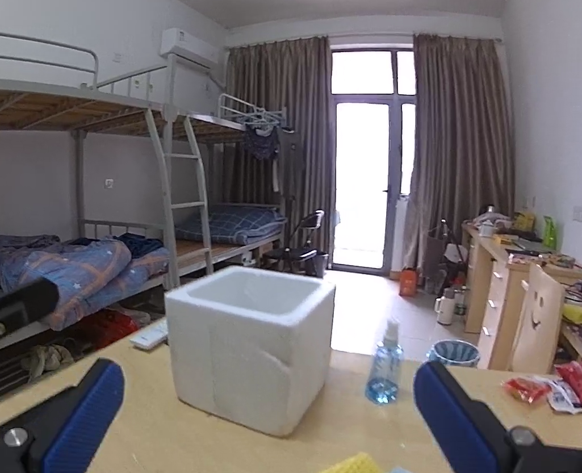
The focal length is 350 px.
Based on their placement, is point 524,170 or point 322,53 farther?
point 322,53

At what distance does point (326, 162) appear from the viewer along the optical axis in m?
3.754

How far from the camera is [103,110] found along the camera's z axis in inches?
68.22

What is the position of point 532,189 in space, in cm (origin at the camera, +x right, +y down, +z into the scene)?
(207.8, -44.1, 245.6)

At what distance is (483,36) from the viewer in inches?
115.39

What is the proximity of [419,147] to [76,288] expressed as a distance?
10.761 feet

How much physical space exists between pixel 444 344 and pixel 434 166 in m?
2.243

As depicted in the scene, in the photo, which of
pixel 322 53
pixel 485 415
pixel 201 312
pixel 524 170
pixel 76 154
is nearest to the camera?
pixel 485 415

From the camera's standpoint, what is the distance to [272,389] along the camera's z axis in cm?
36.3

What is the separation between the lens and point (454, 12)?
299.4cm

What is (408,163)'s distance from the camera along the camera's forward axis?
3604 mm

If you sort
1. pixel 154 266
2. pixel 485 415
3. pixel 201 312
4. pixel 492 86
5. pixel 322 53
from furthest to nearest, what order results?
pixel 322 53 > pixel 492 86 > pixel 154 266 > pixel 201 312 > pixel 485 415

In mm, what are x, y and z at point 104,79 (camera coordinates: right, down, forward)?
(-1547, -1365, 2433)

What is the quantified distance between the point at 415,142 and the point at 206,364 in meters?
3.506

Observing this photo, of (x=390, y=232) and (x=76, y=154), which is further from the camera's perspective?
(x=390, y=232)

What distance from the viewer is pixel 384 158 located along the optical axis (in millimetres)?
3711

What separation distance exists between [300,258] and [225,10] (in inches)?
119.41

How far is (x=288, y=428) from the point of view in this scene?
1.220 ft

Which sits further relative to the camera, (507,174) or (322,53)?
(322,53)

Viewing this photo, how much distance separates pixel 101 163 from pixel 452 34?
3.755 metres

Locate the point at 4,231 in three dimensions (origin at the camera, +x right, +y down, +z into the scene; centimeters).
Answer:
(-192.6, -7.7, 177.4)

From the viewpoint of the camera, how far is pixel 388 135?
3.661m

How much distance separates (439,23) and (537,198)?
221.1 cm
